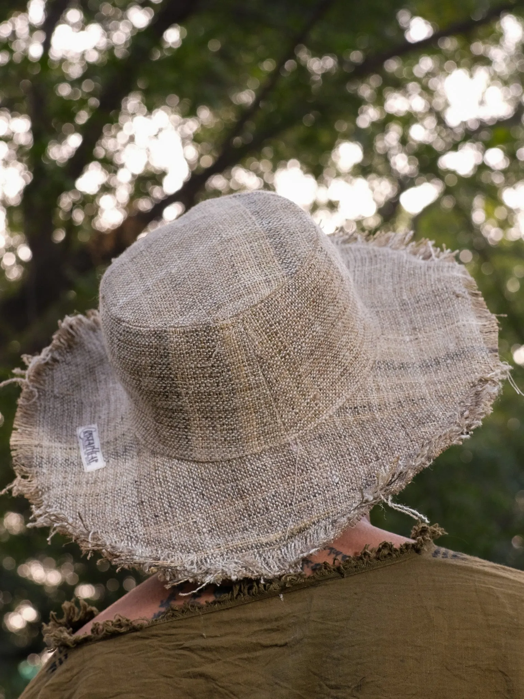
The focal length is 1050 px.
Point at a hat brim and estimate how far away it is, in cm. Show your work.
Pixel: (277, 479)
Endpoints: (35, 514), (497, 354)
Size in pixels = √((497 - 35)² + (514 - 354)²) = 489 px
True size ≈ 36.8 cm
Distance from the camera = focal length × true size / size in pixels = 1050 × 36.8 / 489 = 79.0 cm
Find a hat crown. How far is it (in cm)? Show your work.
Pixel: (234, 328)
Endpoints: (131, 410), (335, 249)
Size in pixels = √((335 - 131)² + (410 - 249)²) = 260 px
True size ≈ 19.3 cm
Distance from the camera = focal length × true size / size in pixels = 1050 × 19.3 / 260 = 77.9 cm
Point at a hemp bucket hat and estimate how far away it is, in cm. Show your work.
Pixel: (249, 390)
Endpoints: (15, 482), (483, 300)
Size in pixels = √((483 - 15)² + (482 - 300)²) = 502 px
True size ≈ 37.6 cm
Distance from the camera = focal length × true size / size in pixels = 1050 × 37.6 / 502 = 78.6 cm
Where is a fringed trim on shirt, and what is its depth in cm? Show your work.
Pixel: (230, 598)
Endpoints: (45, 639), (442, 533)
Size in pixels = √((442 - 45)² + (639 - 533)²) = 411 px
True size ≈ 29.1 cm
Distance from the camera = focal length × true size / size in pixels = 1050 × 29.1 / 411 = 74.3 cm
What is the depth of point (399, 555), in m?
0.745
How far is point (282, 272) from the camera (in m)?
0.775
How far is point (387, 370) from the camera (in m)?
0.827
